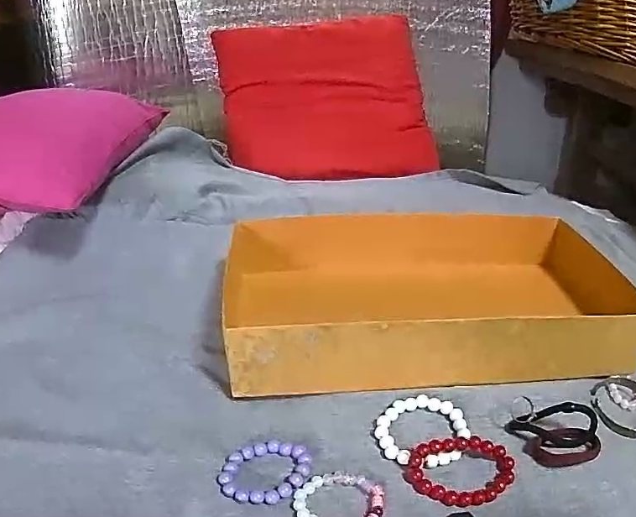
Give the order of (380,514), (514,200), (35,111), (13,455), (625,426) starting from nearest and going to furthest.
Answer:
(380,514), (13,455), (625,426), (35,111), (514,200)

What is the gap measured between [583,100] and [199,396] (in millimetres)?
1174

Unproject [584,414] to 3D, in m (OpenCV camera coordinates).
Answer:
(0.215, 0.107, 0.355)

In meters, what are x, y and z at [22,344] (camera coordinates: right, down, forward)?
(-0.282, 0.075, 0.431)

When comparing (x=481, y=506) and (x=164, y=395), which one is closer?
(x=481, y=506)

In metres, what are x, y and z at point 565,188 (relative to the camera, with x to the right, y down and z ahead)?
(0.655, -0.210, 1.243)

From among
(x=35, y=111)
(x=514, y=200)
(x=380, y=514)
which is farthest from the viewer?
(x=514, y=200)

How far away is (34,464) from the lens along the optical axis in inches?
11.82

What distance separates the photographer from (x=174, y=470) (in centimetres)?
30.7

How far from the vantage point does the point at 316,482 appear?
11.85 inches

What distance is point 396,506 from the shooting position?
0.284 meters

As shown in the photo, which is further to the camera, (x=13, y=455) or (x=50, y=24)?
(x=50, y=24)

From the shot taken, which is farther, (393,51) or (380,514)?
(393,51)

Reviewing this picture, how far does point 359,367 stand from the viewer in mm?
366

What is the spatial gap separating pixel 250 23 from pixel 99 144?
0.565m

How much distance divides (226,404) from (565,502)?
10.01 inches

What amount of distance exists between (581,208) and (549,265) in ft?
0.891

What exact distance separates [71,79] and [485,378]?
1044 mm

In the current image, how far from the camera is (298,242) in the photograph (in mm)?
553

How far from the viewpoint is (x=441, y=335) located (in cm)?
36.2

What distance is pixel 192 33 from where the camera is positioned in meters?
1.023

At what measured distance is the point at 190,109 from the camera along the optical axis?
1.105 metres

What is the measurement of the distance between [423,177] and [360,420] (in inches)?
23.57
